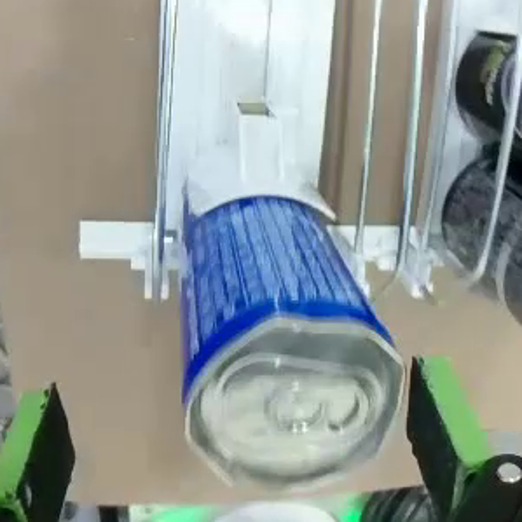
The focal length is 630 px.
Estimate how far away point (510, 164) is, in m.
0.231
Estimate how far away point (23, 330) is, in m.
0.283
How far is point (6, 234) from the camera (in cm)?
26.6
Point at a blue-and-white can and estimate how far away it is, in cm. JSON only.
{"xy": [295, 370], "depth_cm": 13.3}
